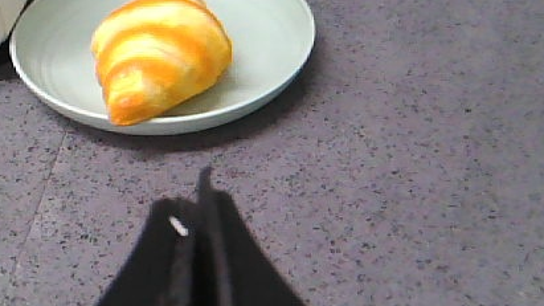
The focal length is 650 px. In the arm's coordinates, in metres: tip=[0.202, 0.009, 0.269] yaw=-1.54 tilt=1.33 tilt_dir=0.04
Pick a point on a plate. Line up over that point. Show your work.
Plate: pixel (278, 32)
Spot straight below the gripper: below the image
Error right in the image ≈ 0.052 m
Error up in the image ≈ 0.297 m
Image right, in the arm's axes = (cos(yaw), sin(yaw)) = (cos(-1.54), sin(-1.54)) = (0.031, -1.000)
Image up, in the arm's axes = (-sin(yaw), cos(yaw)) = (1.000, 0.031)
Move = error right × image right + error up × image up = 0.052 × (0.031, -1.000) + 0.297 × (1.000, 0.031) = (0.299, -0.043) m
Target = tip + move = (0.202, 0.009) + (0.299, -0.043) = (0.501, -0.034) m
Length of the move = √(0.299² + (-0.043)²) = 0.302 m
Lined up before moving (within 0.02 m)? 0.302 ≥ 0.02, so no
